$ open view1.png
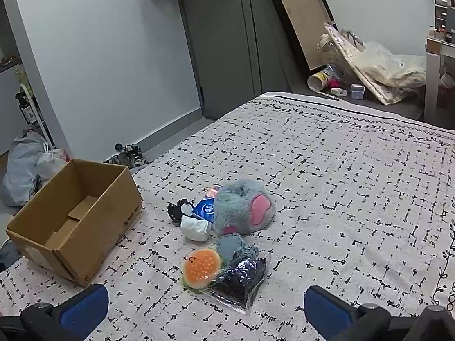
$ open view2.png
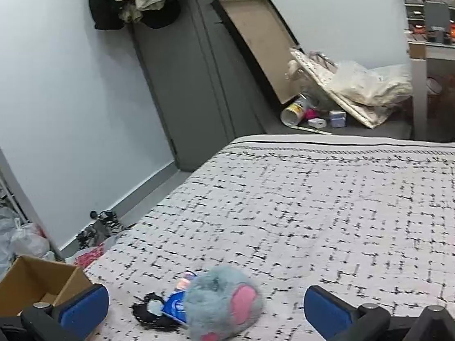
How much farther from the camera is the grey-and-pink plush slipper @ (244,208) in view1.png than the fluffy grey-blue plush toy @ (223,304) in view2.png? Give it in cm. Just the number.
11.3
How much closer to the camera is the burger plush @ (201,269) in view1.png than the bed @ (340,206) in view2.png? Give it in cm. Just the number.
7.4
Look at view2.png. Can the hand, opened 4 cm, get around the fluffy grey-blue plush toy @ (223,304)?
no
